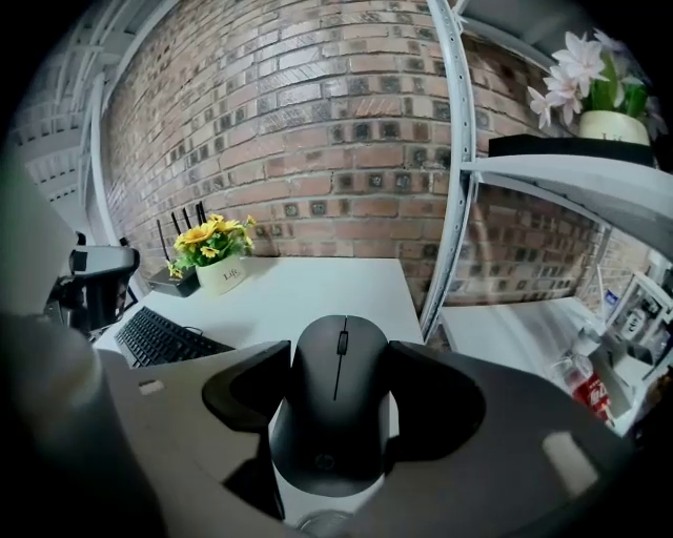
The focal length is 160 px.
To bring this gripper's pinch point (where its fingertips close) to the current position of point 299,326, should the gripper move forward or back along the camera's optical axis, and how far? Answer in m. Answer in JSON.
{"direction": "forward", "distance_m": 0.147}

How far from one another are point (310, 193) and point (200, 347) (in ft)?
1.31

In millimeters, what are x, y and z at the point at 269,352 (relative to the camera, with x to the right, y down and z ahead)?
(-34, 44, 70)

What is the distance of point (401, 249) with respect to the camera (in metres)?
0.42

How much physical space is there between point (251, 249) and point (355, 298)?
0.41 meters

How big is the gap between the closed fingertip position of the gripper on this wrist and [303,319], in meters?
0.17

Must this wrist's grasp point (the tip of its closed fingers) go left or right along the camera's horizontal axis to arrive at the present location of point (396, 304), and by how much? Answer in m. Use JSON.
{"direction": "right", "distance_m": 0.117}

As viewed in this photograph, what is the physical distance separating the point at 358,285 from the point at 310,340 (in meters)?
0.26

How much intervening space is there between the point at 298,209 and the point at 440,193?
1.217 feet

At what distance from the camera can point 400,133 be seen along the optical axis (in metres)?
0.28

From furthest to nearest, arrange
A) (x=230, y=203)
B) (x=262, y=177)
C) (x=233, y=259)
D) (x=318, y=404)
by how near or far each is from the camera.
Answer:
1. (x=230, y=203)
2. (x=262, y=177)
3. (x=233, y=259)
4. (x=318, y=404)

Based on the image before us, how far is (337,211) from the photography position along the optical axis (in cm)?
40.1

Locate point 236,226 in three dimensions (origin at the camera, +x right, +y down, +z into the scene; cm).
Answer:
(-25.4, -9.7, 34.7)

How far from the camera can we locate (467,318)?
1.227 ft

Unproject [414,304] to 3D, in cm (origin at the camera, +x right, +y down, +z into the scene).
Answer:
(26.1, 13.3, 49.9)

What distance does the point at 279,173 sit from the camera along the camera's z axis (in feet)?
1.23

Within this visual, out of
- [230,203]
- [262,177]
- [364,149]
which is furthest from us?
[230,203]

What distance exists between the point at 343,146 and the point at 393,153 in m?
0.12

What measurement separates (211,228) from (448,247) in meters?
0.55

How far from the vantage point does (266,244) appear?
489mm

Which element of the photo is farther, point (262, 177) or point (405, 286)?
point (262, 177)

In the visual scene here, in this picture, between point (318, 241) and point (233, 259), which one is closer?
point (233, 259)

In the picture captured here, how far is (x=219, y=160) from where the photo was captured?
14.68 inches

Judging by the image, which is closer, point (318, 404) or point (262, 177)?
point (318, 404)

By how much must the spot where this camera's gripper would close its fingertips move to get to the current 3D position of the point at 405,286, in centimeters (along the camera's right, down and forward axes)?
(15.1, -0.8, 21.6)

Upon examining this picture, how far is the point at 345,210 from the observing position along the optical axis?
0.40 m

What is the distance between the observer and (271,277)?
39.2 centimetres
